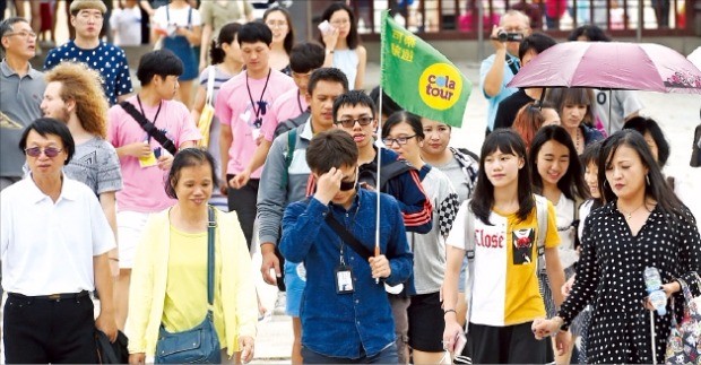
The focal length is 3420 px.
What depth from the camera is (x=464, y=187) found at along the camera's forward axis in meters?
18.5

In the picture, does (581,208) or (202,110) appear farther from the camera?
(202,110)

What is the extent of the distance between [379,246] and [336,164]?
1.57ft

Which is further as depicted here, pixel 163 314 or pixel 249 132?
pixel 249 132

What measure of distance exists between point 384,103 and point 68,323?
646 cm

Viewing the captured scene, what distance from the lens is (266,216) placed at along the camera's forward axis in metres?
17.5

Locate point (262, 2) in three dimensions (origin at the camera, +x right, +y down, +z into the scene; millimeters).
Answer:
(-934, -1916, 36487)

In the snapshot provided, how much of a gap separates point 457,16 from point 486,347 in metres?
28.2

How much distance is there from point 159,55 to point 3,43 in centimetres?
227

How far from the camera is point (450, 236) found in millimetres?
16021

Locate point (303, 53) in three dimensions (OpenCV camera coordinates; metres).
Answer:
(-0.29, -0.79, 21.11)

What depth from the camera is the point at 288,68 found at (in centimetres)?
2440

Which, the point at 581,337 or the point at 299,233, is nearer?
the point at 299,233

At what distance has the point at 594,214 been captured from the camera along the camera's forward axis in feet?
49.9

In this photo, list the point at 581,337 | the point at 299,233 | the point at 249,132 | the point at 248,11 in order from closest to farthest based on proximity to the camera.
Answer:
the point at 299,233 → the point at 581,337 → the point at 249,132 → the point at 248,11

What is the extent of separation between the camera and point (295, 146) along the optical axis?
57.9 feet

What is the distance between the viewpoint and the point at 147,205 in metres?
20.4

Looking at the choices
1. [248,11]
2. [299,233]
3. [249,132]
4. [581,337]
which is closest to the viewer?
[299,233]

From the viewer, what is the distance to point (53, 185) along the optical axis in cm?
1610

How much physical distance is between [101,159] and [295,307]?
2.11m

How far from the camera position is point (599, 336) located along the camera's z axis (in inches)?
592

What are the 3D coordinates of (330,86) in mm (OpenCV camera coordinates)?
(-104, -506, 18018)

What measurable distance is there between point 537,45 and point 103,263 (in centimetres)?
672
